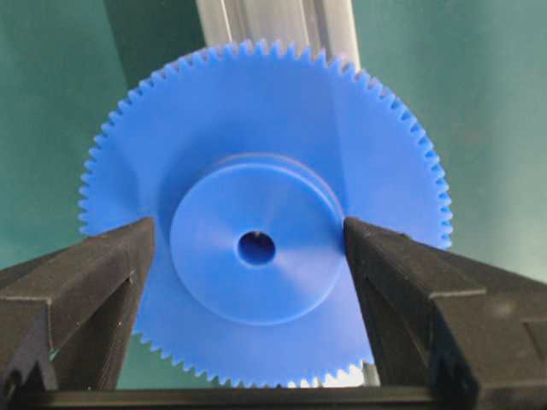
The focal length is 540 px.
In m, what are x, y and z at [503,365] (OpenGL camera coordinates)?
(0.036, -0.025, -0.081)

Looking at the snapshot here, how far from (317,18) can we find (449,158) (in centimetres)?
9.5

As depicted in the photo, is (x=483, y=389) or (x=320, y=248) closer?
(x=483, y=389)

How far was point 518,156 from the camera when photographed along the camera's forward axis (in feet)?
0.861

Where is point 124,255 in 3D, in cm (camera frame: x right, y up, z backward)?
(-3.5, -1.4, -13.8)

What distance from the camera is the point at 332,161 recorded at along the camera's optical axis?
16.2 centimetres

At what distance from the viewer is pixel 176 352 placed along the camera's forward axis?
0.173 metres

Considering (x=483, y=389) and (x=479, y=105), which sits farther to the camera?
(x=479, y=105)

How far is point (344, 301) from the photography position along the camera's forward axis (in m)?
0.160

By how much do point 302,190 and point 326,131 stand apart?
0.021m

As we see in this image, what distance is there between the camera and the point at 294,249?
152 millimetres

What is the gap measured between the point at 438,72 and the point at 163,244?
15.8cm

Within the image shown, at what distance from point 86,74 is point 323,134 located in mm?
150

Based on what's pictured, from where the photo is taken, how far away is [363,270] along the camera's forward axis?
0.139 meters

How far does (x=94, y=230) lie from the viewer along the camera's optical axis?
17.2 cm

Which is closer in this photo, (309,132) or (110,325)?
(110,325)

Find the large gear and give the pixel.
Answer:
[257,248]

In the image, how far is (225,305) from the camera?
157 millimetres
